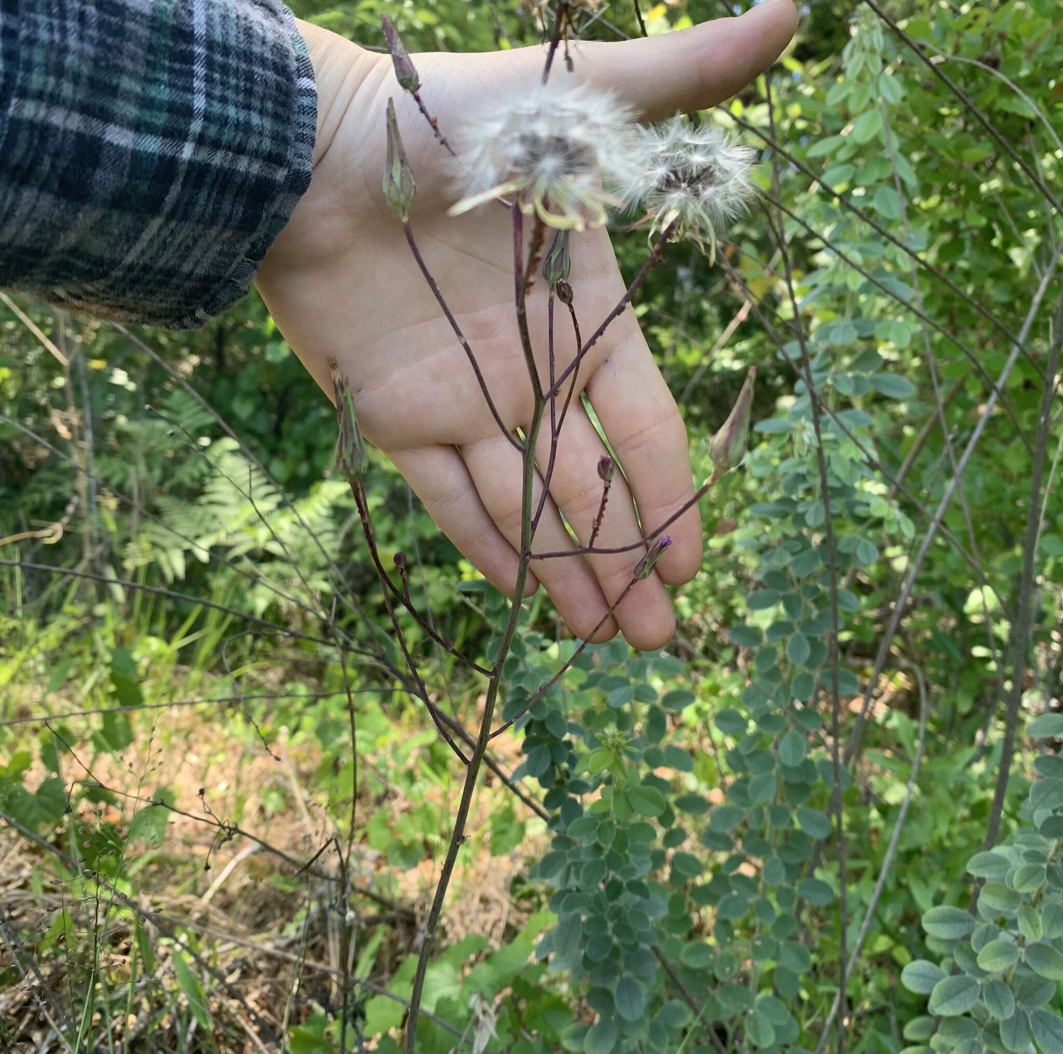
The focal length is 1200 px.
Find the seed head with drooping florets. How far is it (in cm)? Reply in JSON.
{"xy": [548, 152], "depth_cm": 30.7}
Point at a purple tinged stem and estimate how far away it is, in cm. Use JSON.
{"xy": [461, 338], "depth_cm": 32.4}
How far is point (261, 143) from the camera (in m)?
0.429
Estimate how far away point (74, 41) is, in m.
0.388
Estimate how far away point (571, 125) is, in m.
0.312
